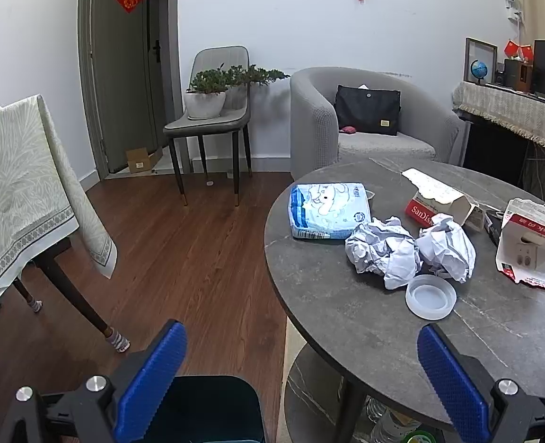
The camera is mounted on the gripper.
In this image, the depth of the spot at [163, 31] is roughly 2.19 metres.
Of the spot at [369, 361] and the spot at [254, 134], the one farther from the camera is the spot at [254, 134].
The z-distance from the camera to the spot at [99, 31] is 1.62 metres.
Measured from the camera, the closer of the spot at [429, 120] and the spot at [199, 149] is the spot at [429, 120].
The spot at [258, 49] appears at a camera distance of 1.50 metres.
